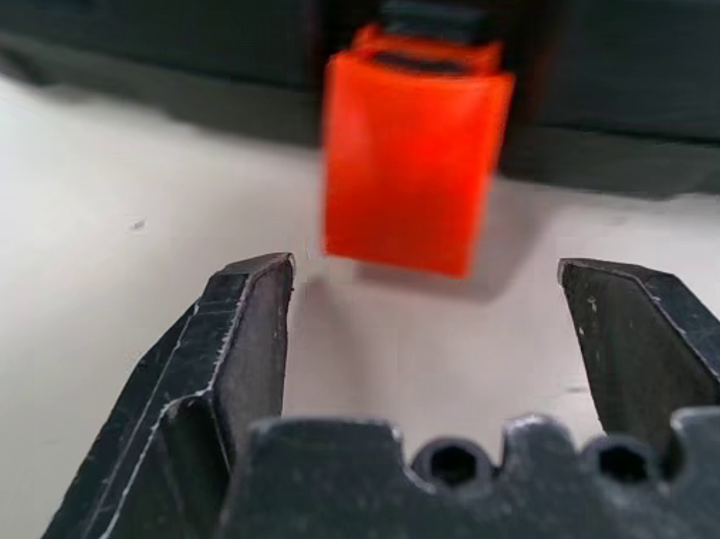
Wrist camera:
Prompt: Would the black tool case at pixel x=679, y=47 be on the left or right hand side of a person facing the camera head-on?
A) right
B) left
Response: B

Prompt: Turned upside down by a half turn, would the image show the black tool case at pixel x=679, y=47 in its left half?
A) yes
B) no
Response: A

